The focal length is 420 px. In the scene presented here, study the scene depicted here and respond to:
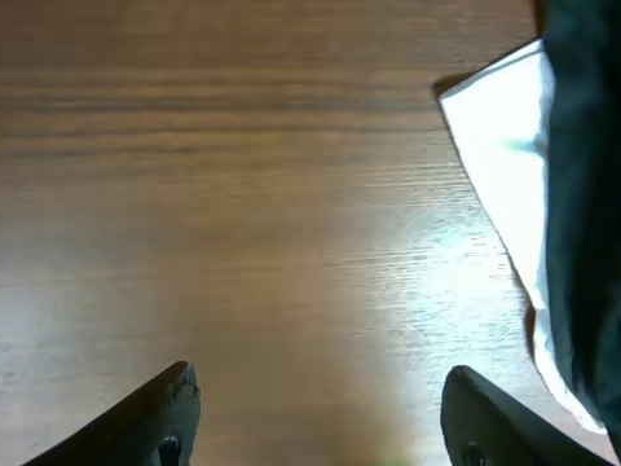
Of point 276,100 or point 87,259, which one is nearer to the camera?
point 276,100

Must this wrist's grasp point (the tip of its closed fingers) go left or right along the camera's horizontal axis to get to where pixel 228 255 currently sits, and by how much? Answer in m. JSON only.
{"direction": "left", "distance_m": 0.046}

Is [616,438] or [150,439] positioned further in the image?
[616,438]

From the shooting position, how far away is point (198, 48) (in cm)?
18.2

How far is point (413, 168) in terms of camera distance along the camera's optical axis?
0.21m

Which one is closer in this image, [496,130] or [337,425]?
[496,130]

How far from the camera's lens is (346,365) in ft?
0.87

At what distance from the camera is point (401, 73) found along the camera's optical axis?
19.2 cm

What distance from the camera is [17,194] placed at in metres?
0.20

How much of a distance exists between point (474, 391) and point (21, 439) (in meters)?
0.31

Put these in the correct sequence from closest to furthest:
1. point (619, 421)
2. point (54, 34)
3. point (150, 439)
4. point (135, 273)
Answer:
point (150, 439), point (54, 34), point (135, 273), point (619, 421)

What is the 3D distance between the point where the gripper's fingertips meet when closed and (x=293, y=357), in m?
0.17

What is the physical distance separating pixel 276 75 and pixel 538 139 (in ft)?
0.43

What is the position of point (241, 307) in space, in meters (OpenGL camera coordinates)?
(-0.039, -0.042, -0.240)

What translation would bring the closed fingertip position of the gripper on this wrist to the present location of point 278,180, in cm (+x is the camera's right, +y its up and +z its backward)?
(-1.8, 6.1, -11.5)

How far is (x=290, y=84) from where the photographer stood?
191 mm

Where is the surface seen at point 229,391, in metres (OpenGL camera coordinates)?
(-0.051, -0.100, -0.266)

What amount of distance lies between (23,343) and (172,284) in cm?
9.4

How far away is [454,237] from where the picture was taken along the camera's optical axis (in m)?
0.23

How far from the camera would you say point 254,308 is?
0.24 m

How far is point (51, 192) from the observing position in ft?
0.67

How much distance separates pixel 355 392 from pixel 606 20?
24.2cm

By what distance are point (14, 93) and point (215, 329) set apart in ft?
0.50

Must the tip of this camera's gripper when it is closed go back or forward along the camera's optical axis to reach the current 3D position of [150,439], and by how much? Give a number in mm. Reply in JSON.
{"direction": "back", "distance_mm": 23}

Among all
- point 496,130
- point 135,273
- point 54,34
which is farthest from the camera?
point 135,273

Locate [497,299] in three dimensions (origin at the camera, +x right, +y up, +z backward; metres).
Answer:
(0.114, -0.040, -0.252)

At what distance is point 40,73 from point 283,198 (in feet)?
0.39
